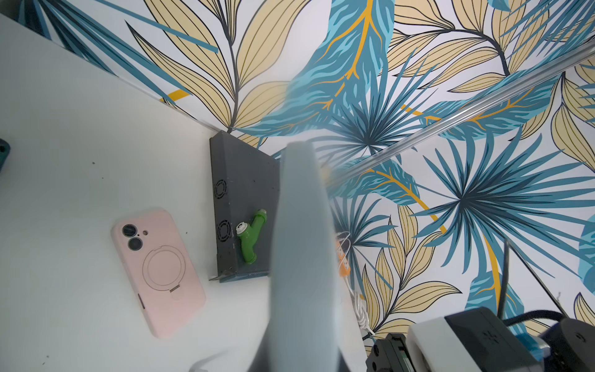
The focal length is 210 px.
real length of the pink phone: 0.15 m
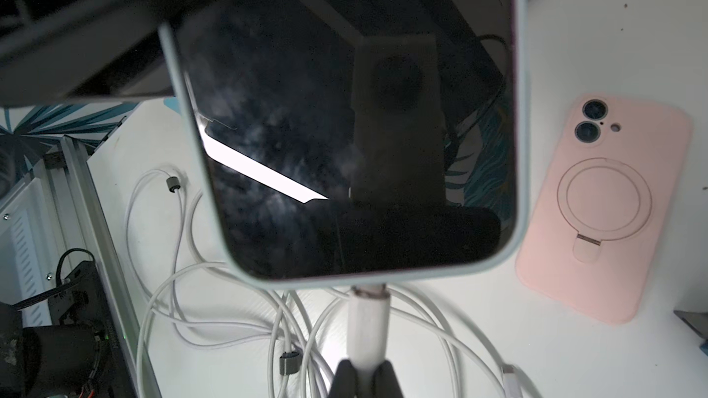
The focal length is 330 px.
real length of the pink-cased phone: 0.15 m
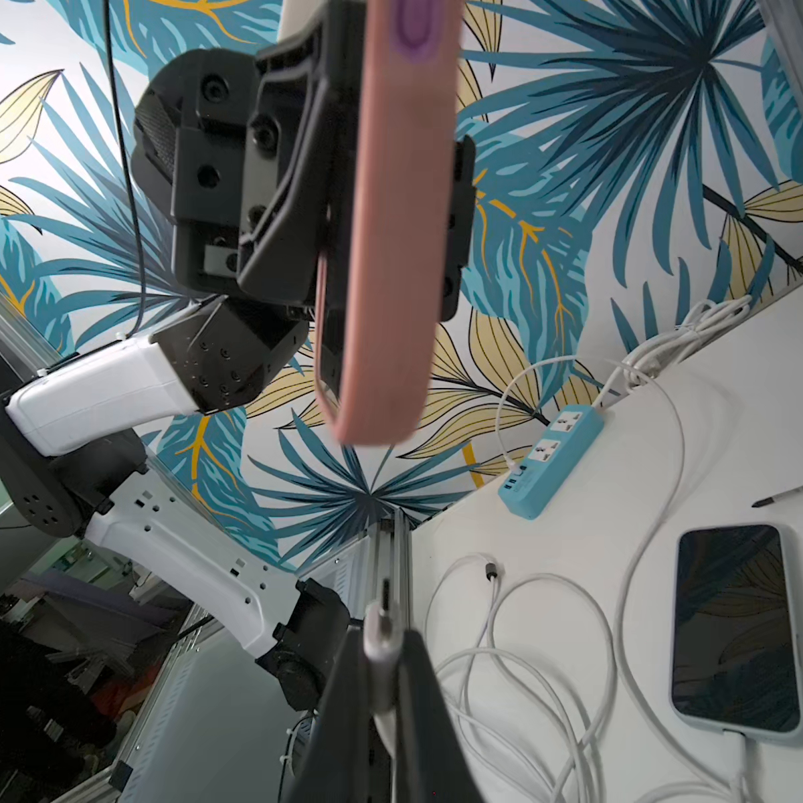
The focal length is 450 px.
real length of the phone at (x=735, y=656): 0.14 m
